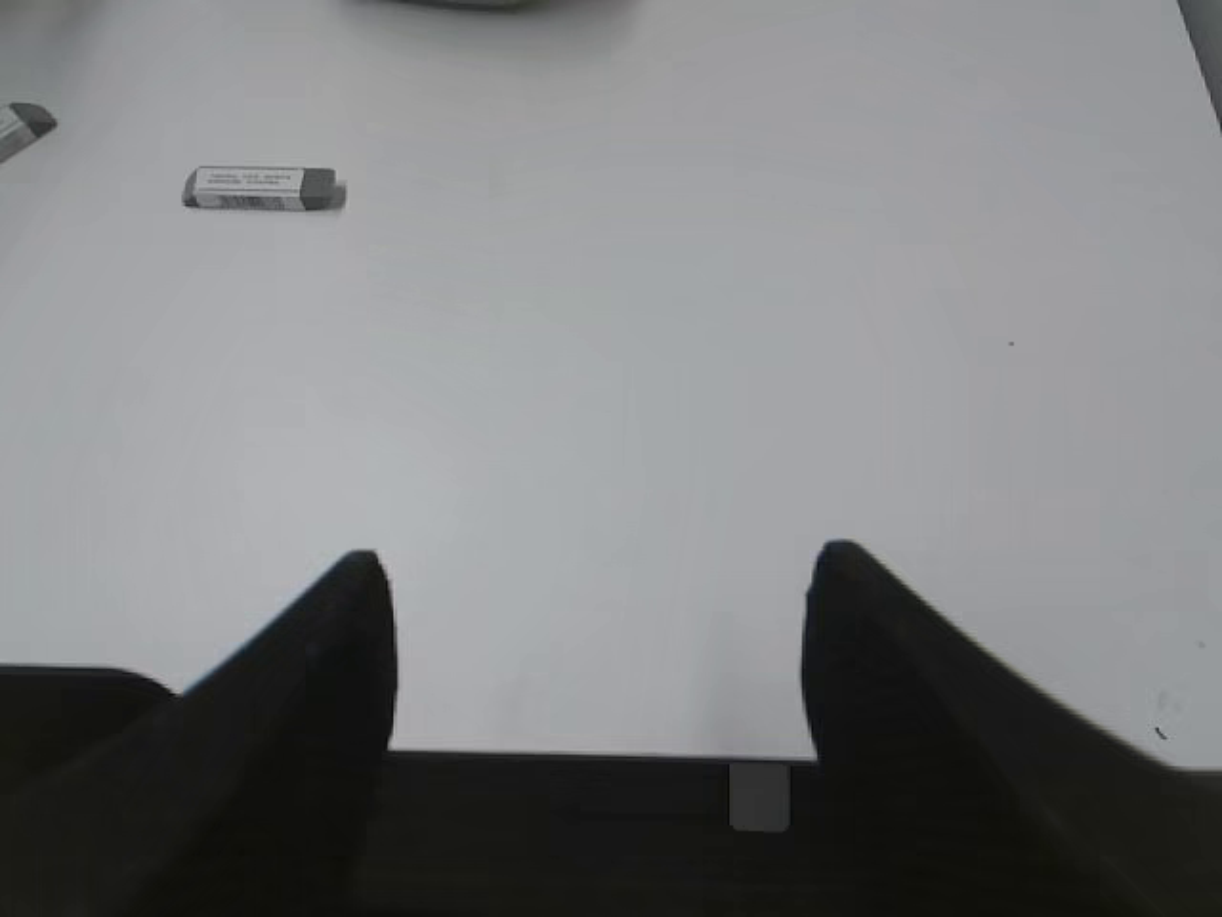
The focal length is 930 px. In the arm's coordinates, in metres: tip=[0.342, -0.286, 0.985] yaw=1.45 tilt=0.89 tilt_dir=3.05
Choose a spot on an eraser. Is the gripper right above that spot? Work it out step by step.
Eraser: pixel (264, 188)
Going straight down, the gripper lands at: (613, 783)
Gap right in the picture ≈ -0.141 m
Gap up in the picture ≈ 0.232 m
Picture right, in the arm's axes = (cos(yaw), sin(yaw)) = (cos(1.45), sin(1.45)) = (0.121, 0.993)
Picture up, in the arm's axes = (-sin(yaw), cos(yaw)) = (-0.993, 0.121)
Move = gap right · picture right + gap up · picture up = -0.141 · (0.121, 0.993) + 0.232 · (-0.993, 0.121) = (-0.247, -0.112) m
Target = tip + move = (0.342, -0.286) + (-0.247, -0.112) = (0.095, -0.398) m
Length of the move = √((-0.247)² + (-0.112)²) = 0.271 m
Lined up (within 0.02 m)? 0.271 ≥ 0.02, so no
